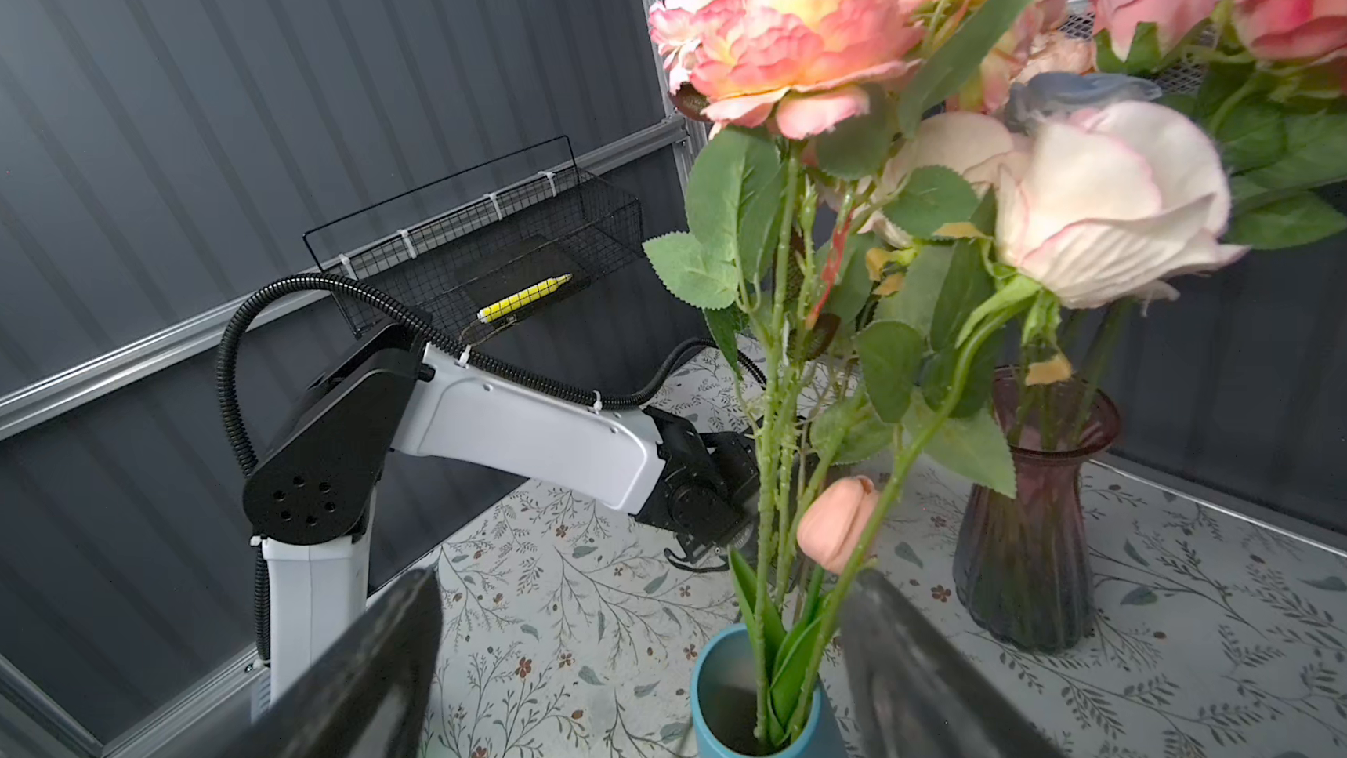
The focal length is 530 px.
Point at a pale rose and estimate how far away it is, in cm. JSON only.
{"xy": [1117, 194], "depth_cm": 15.7}
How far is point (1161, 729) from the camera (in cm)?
39.2
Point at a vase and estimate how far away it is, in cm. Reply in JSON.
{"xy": [1022, 578], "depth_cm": 41.6}
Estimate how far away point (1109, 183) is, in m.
0.157
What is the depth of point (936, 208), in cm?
19.7
